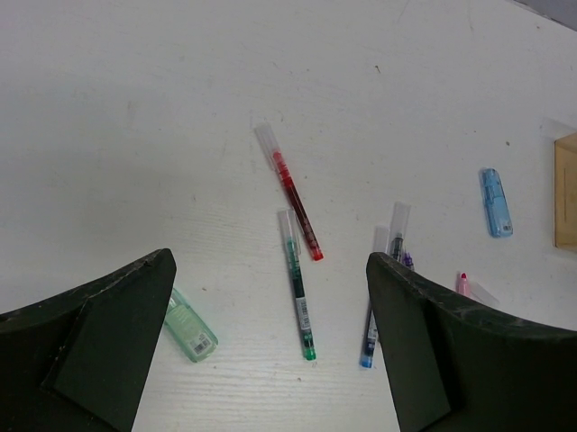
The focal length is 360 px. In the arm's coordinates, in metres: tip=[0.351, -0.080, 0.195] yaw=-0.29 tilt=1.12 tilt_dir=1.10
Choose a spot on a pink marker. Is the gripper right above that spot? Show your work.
Pink marker: at (463, 283)
Where the gripper would land: (206, 276)
Error right in the picture ~ 0.287 m
Error up in the picture ~ -0.002 m
Picture right, in the arm's axes = (cos(yaw), sin(yaw)) = (cos(-0.29), sin(-0.29)) = (0.958, -0.286)
Picture up, in the arm's axes = (-sin(yaw), cos(yaw)) = (0.286, 0.958)
Move = error right * picture right + error up * picture up = 0.287 * (0.958, -0.286) + (-0.002) * (0.286, 0.958) = (0.274, -0.084) m
Target = tip + move = (0.351, -0.080) + (0.274, -0.084) = (0.625, -0.164) m
Distance to move = sqrt(0.274**2 + (-0.084)**2) = 0.287 m
Lined up (within 0.02 m)? 0.287 >= 0.02, so no
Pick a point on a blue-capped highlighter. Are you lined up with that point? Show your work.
Blue-capped highlighter: at (493, 195)
Where the gripper would land: (206, 276)
Error right in the picture ~ 0.333 m
Error up in the picture ~ 0.102 m
Picture right, in the arm's axes = (cos(yaw), sin(yaw)) = (cos(-0.29), sin(-0.29)) = (0.958, -0.286)
Picture up, in the arm's axes = (-sin(yaw), cos(yaw)) = (0.286, 0.958)
Move = error right * picture right + error up * picture up = 0.333 * (0.958, -0.286) + 0.102 * (0.286, 0.958) = (0.348, 0.002) m
Target = tip + move = (0.351, -0.080) + (0.348, 0.002) = (0.699, -0.078) m
Distance to move = sqrt(0.348**2 + 0.002**2) = 0.348 m
Lined up (within 0.02 m)? 0.348 >= 0.02, so no
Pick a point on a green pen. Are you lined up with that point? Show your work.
Green pen: at (287, 216)
Where the gripper would land: (206, 276)
Error right in the picture ~ 0.072 m
Error up in the picture ~ 0.058 m
Picture right, in the arm's axes = (cos(yaw), sin(yaw)) = (cos(-0.29), sin(-0.29)) = (0.958, -0.286)
Picture up, in the arm's axes = (-sin(yaw), cos(yaw)) = (0.286, 0.958)
Move = error right * picture right + error up * picture up = 0.072 * (0.958, -0.286) + 0.058 * (0.286, 0.958) = (0.086, 0.035) m
Target = tip + move = (0.351, -0.080) + (0.086, 0.035) = (0.437, -0.045) m
Distance to move = sqrt(0.086**2 + 0.035**2) = 0.093 m
Lined up (within 0.02 m)? 0.093 >= 0.02, so no
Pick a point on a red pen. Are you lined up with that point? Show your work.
Red pen: at (263, 130)
Where the gripper would land: (206, 276)
Error right in the picture ~ 0.047 m
Error up in the picture ~ 0.142 m
Picture right, in the arm's axes = (cos(yaw), sin(yaw)) = (cos(-0.29), sin(-0.29)) = (0.958, -0.286)
Picture up, in the arm's axes = (-sin(yaw), cos(yaw)) = (0.286, 0.958)
Move = error right * picture right + error up * picture up = 0.047 * (0.958, -0.286) + 0.142 * (0.286, 0.958) = (0.086, 0.123) m
Target = tip + move = (0.351, -0.080) + (0.086, 0.123) = (0.437, 0.043) m
Distance to move = sqrt(0.086**2 + 0.123**2) = 0.150 m
Lined up (within 0.02 m)? 0.150 >= 0.02, so no
